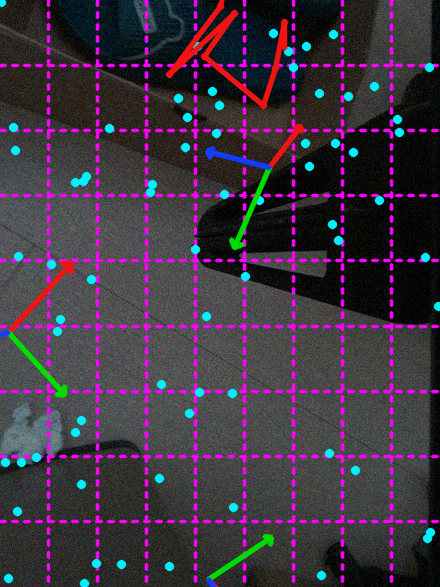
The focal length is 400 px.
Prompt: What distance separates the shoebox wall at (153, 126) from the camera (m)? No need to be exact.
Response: Its depth is about 0.36 metres.

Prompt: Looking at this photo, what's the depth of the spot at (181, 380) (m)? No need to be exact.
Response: Estimated at 0.46 metres.

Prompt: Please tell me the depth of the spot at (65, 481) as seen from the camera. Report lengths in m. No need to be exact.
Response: Somewhere near 0.36 metres.

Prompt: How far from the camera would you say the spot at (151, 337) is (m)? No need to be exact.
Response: About 0.45 metres.

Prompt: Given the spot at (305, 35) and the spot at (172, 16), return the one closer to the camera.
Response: That's the spot at (172, 16).

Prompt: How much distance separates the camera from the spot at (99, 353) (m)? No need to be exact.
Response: Its depth is about 0.43 metres.

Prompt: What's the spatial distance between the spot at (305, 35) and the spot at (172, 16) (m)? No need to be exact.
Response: That's roughly 0.22 metres.

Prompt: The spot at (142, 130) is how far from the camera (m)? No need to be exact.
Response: The spot at (142, 130) sits about 0.38 metres away.

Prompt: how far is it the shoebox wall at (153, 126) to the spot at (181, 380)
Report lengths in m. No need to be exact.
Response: Roughly 0.27 metres in a straight line.

